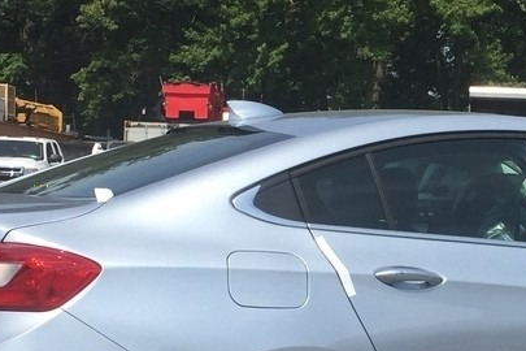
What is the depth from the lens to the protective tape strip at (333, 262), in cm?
456.6
